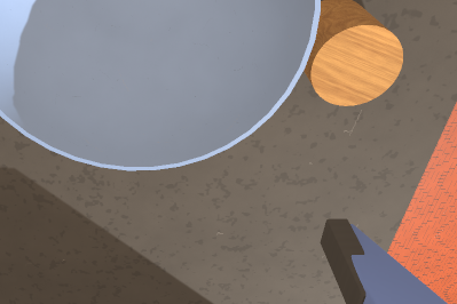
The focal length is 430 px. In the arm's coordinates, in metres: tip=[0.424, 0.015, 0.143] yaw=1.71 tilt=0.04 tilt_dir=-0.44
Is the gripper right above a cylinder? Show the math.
Cylinder: pixel (352, 55)
Going straight down, the gripper lands at: (164, 1)
Error right in the picture ≈ 0.110 m
Error up in the picture ≈ -0.015 m
Picture right, in the arm's axes = (cos(yaw), sin(yaw)) = (cos(1.71), sin(1.71)) = (-0.139, 0.990)
Picture up, in the arm's axes = (-sin(yaw), cos(yaw)) = (-0.990, -0.139)
Move = error right × picture right + error up × picture up = 0.110 × (-0.139, 0.990) + (-0.015) × (-0.990, -0.139) = (0.000, 0.111) m
Goal = tip + move = (0.424, 0.015) + (0.000, 0.111) = (0.424, 0.126) m
Distance to move = √(0.000² + 0.111²) = 0.111 m
Lined up (within 0.02 m)? 0.111 ≥ 0.02, so no
